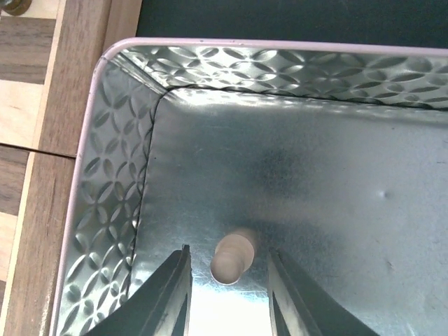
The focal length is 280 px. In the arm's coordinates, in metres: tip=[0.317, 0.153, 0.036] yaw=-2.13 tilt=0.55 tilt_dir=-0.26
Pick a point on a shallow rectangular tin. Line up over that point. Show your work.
Shallow rectangular tin: at (311, 145)
Spot straight below the gripper: (236, 252)
Offset right in the picture ≈ 0.031 m
Offset up in the picture ≈ 0.044 m
Picture right, in the arm's axes = (cos(yaw), sin(yaw)) = (cos(-2.13), sin(-2.13)) = (-0.531, -0.848)
Picture up, in the arm's axes = (-sin(yaw), cos(yaw)) = (0.848, -0.531)
Move = offset right × picture right + offset up × picture up = 0.031 × (-0.531, -0.848) + 0.044 × (0.848, -0.531) = (0.021, -0.050) m
Goal = tip + move = (0.317, 0.153) + (0.021, -0.050) = (0.338, 0.103) m
Length of the move = √(0.021² + (-0.050)²) = 0.054 m
Lined up before moving (within 0.02 m)? 0.054 ≥ 0.02, so no
